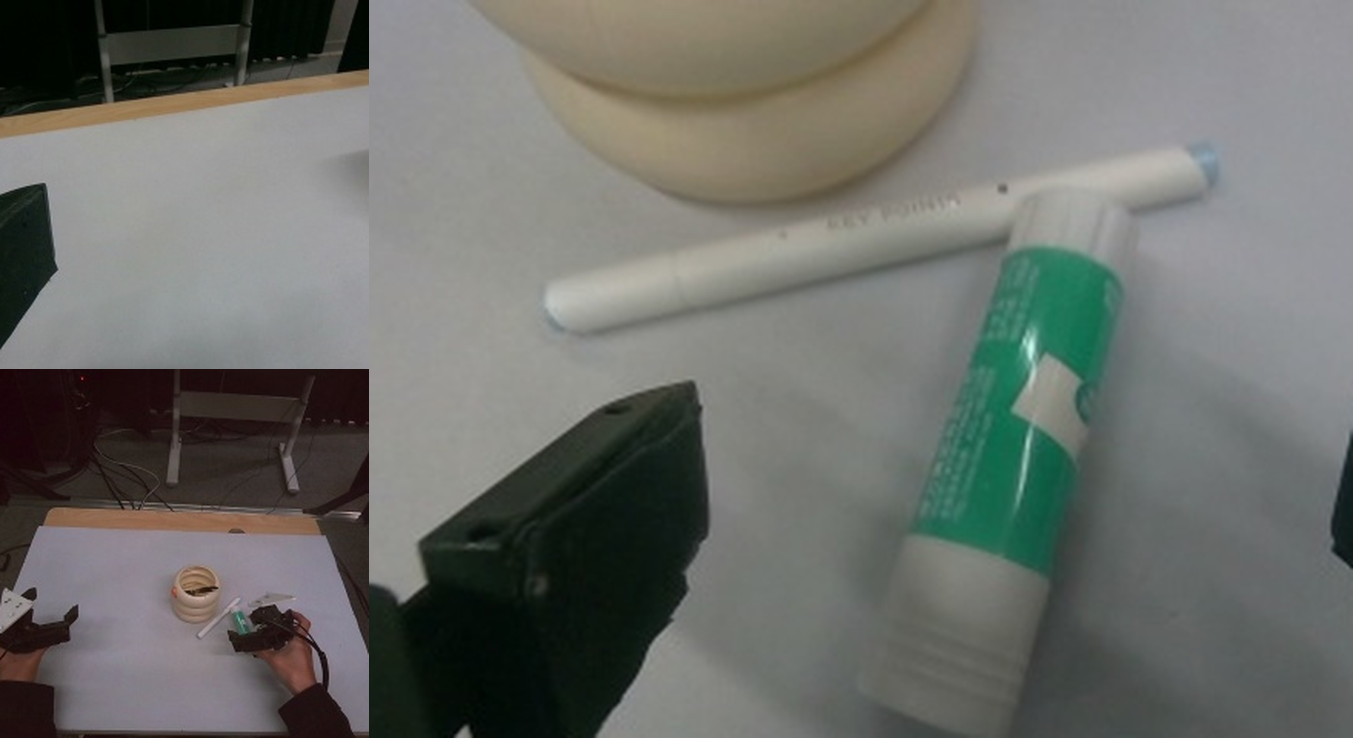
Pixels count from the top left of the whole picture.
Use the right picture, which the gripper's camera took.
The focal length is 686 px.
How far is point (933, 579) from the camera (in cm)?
10.7
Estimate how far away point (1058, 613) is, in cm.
12.6
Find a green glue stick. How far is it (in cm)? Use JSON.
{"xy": [1012, 472], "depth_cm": 11.1}
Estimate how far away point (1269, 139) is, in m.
0.16
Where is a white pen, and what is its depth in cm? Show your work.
Position in the image: (882, 237)
Edges: (548, 311), (1216, 163)
Apparent size = √((1216 - 548)² + (311 - 163)²) = 684 px
Real size ≈ 14.4 cm
Distance = focal length · real size / apparent size = 686 · 14.4 / 684 = 14.4 cm
